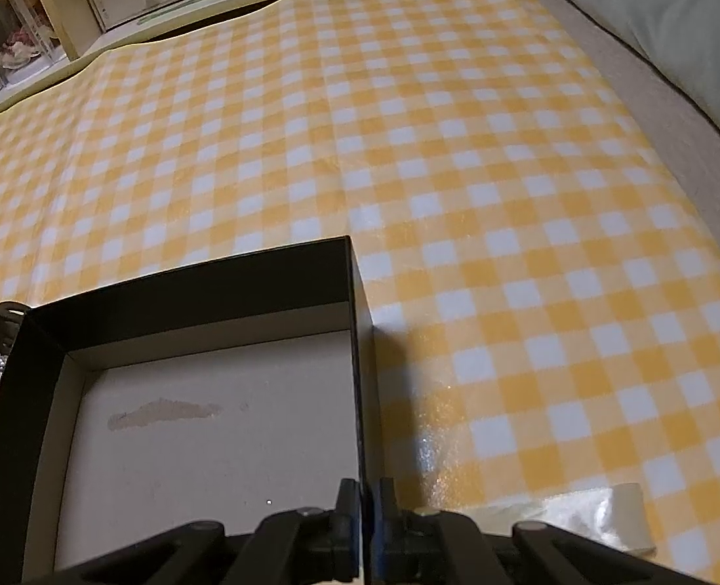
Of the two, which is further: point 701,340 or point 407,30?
point 407,30

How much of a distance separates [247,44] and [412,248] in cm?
35.3

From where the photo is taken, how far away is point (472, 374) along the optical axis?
0.778ft

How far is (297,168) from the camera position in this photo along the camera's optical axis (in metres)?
0.352

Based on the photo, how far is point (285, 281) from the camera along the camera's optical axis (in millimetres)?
223

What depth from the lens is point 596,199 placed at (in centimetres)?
29.6

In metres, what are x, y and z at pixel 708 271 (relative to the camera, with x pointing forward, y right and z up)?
(0.251, 0.219, 0.022)

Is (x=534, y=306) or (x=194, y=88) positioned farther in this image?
(x=194, y=88)

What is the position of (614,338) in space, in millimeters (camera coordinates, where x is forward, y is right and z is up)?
(237, 137, -21)

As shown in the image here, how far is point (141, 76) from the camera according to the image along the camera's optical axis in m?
0.497

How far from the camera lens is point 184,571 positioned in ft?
0.203

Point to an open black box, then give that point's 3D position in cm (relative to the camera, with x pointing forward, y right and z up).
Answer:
(202, 287), at (22.3, -7.4, 0.4)

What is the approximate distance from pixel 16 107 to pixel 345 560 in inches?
29.94

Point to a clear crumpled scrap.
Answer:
(590,517)

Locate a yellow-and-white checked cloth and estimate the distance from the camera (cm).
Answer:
(490,176), 31.9 cm

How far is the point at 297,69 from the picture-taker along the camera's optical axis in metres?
0.431

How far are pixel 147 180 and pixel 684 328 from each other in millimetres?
411

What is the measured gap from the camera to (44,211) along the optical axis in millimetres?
392

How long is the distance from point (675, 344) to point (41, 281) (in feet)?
1.487

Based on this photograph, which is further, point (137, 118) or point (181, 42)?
point (181, 42)
